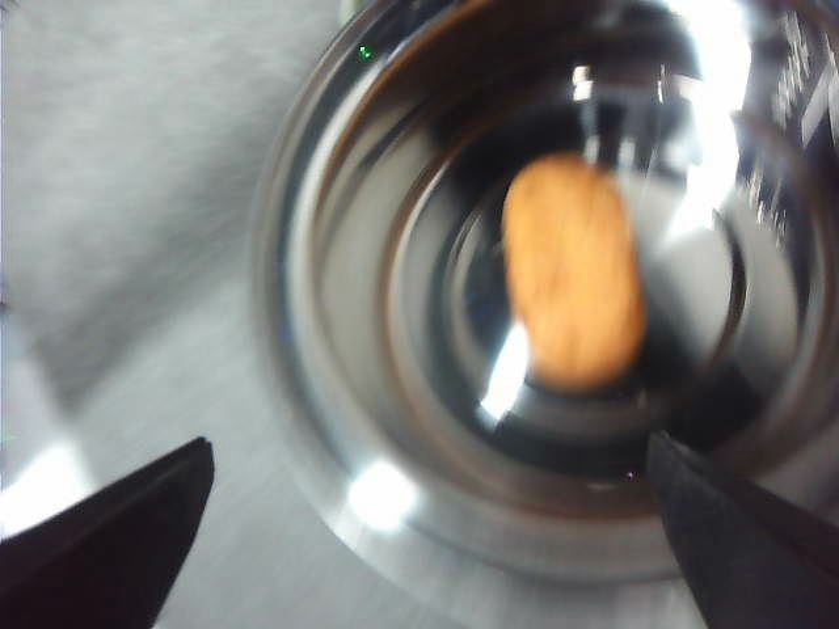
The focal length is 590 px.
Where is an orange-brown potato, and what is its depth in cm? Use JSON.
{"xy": [574, 288], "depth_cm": 22.2}
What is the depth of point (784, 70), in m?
0.211
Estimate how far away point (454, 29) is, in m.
0.237
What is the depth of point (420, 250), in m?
0.277
